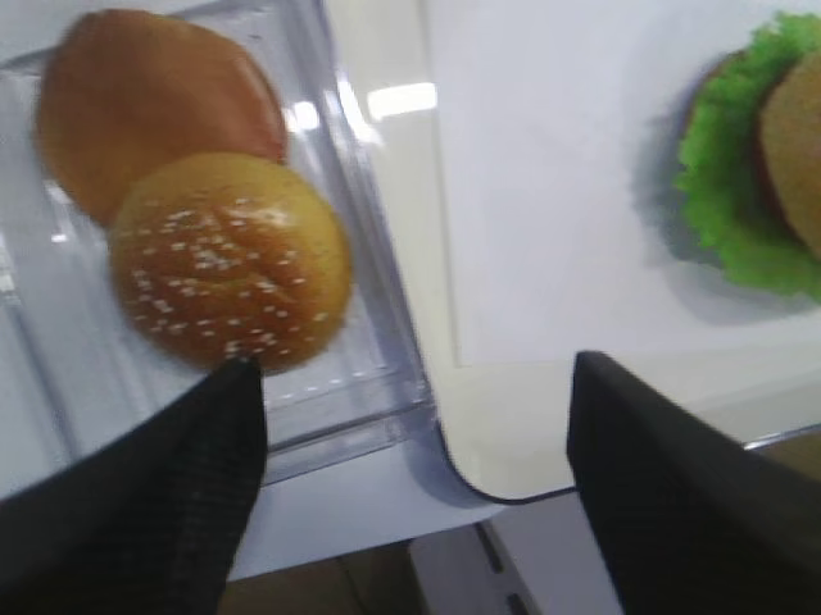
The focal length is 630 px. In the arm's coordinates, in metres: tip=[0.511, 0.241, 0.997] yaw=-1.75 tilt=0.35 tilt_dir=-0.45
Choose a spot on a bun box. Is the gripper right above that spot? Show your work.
Bun box: at (367, 372)
Going straight down, the gripper lands at: (376, 326)
Offset right in the picture ≈ -0.004 m
Offset up in the picture ≈ -0.021 m
Picture right, in the arm's axes = (cos(yaw), sin(yaw)) = (cos(-1.75), sin(-1.75)) = (-0.178, -0.984)
Picture up, in the arm's axes = (-sin(yaw), cos(yaw)) = (0.984, -0.178)
Move = offset right · picture right + offset up · picture up = -0.004 · (-0.178, -0.984) + (-0.021) · (0.984, -0.178) = (-0.020, 0.008) m
New position = tip + move = (0.511, 0.241) + (-0.020, 0.008) = (0.491, 0.249) m
Distance to move = √((-0.020)² + 0.008²) = 0.022 m
Lined up (within 0.02 m)? 0.022 ≥ 0.02, so no
